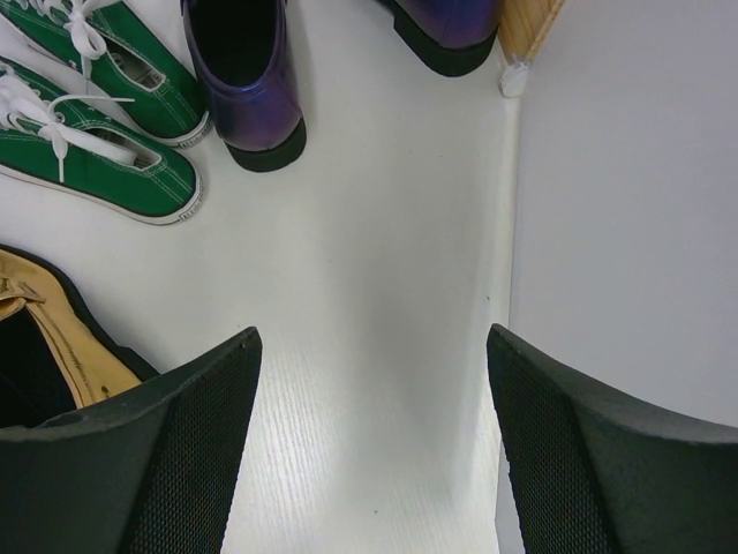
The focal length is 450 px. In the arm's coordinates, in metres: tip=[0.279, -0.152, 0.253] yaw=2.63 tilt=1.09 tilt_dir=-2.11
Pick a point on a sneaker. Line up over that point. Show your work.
Sneaker: pixel (98, 37)
Where the gripper would land: (361, 360)
Offset right in the picture ≈ -0.201 m
Offset up in the picture ≈ 0.237 m
Picture right, in the arm's axes = (cos(yaw), sin(yaw)) = (cos(2.63), sin(2.63)) = (-0.872, 0.490)
Picture up, in the arm's axes = (-sin(yaw), cos(yaw)) = (-0.490, -0.872)
Move = offset right * picture right + offset up * picture up = -0.201 * (-0.872, 0.490) + 0.237 * (-0.490, -0.872) = (0.059, -0.305) m
Goal = tip + move = (0.279, -0.152) + (0.059, -0.305) = (0.338, -0.457) m
Length of the move = sqrt(0.059^2 + (-0.305)^2) = 0.311 m
Lined up before moving (within 0.02 m)? 0.311 >= 0.02, so no
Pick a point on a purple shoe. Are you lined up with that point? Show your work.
Purple shoe: pixel (236, 37)
Where the gripper would land: (361, 360)
Offset right in the picture ≈ -0.100 m
Offset up in the picture ≈ 0.245 m
Picture right, in the arm's axes = (cos(yaw), sin(yaw)) = (cos(2.63), sin(2.63)) = (-0.872, 0.490)
Picture up, in the arm's axes = (-sin(yaw), cos(yaw)) = (-0.490, -0.872)
Move = offset right * picture right + offset up * picture up = -0.100 * (-0.872, 0.490) + 0.245 * (-0.490, -0.872) = (-0.033, -0.263) m
Goal = tip + move = (0.279, -0.152) + (-0.033, -0.263) = (0.246, -0.415) m
Length of the move = sqrt((-0.033)^2 + (-0.263)^2) = 0.265 m
Lined up (within 0.02 m)? 0.265 >= 0.02, so no
